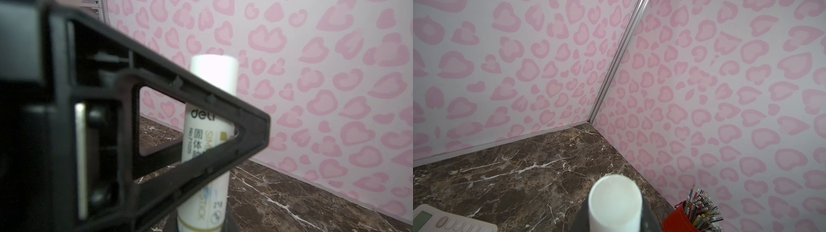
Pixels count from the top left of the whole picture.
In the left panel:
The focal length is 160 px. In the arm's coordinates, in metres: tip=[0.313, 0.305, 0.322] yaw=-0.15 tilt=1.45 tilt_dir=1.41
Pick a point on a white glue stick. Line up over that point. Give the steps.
White glue stick: pixel (215, 74)
Spot straight below the gripper: (196, 205)
Error right in the image ~ 0.002 m
Error up in the image ~ 0.016 m
Image right, in the arm's axes = (cos(yaw), sin(yaw)) = (cos(-0.15), sin(-0.15)) = (0.989, -0.149)
Image up, in the arm's axes = (-sin(yaw), cos(yaw)) = (0.149, 0.989)
Move = error right * image right + error up * image up = 0.002 * (0.989, -0.149) + 0.016 * (0.149, 0.989) = (0.004, 0.016) m
Goal = tip + move = (0.313, 0.305) + (0.004, 0.016) = (0.317, 0.321) m
Distance to move = sqrt(0.004**2 + 0.016**2) = 0.016 m
Already lined up (within 0.02 m)? 0.016 < 0.02, so yes
